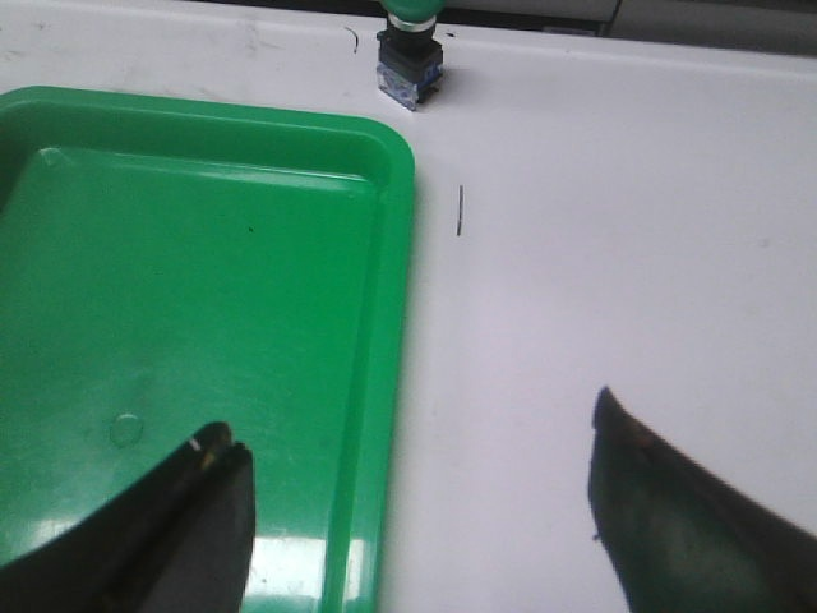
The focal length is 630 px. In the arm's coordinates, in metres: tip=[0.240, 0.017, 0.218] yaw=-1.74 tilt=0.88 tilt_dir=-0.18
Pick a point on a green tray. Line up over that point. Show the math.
Green tray: pixel (206, 256)
Going straight down, the gripper lands at: (420, 578)
Offset right in the image ≈ -0.118 m
Offset up in the image ≈ 0.170 m
Image right, in the arm's axes = (cos(yaw), sin(yaw)) = (cos(-1.74), sin(-1.74)) = (-0.168, -0.986)
Image up, in the arm's axes = (-sin(yaw), cos(yaw)) = (0.986, -0.168)
Move = offset right × image right + offset up × image up = -0.118 × (-0.168, -0.986) + 0.170 × (0.986, -0.168) = (0.187, 0.088) m
New position = tip + move = (0.240, 0.017) + (0.187, 0.088) = (0.427, 0.105) m
Distance to move = √(0.187² + 0.088²) = 0.207 m
Lined up before the move (within 0.02 m)? 0.207 ≥ 0.02, so no
